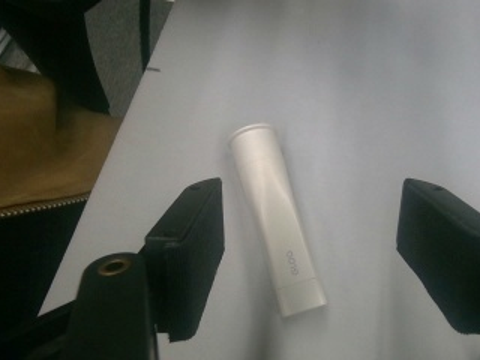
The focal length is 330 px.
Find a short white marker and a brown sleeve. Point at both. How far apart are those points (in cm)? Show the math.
Short white marker: at (276, 225), depth: about 14.6 cm
Brown sleeve: at (18, 141), depth: about 20.6 cm
Difference across the image: about 17.0 cm
Depth difference = 20.6 - 14.6 = 6.0 cm
Straight-line distance = sqrt(difference across the image^2 + depth difference^2) = sqrt(17.0^2 + 6.0^2) = 18.0 cm
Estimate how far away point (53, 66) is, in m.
0.336
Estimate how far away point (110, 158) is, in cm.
17.7
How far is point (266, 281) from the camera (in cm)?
15.8
